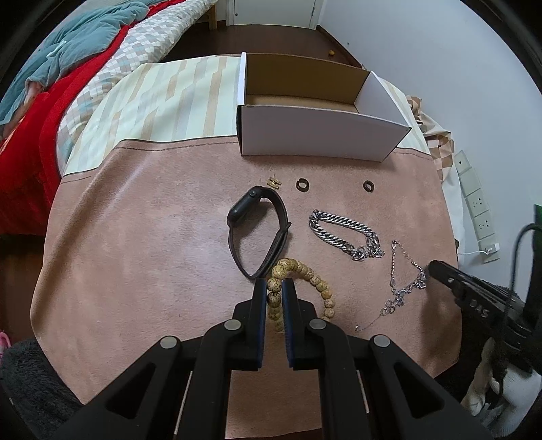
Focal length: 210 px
Which object, point 251,66 or point 405,337, has more distance to the camera?
point 251,66
depth of point 303,201
~202 millimeters
When you look at this picture and think about how far things are from the camera, which would you say is nearer, point 160,328 or point 196,179?
point 160,328
Estimate the camera's range to point 263,146.
~200 millimeters
Give me the direct distance from point 160,328 to point 303,201.
~181 millimeters
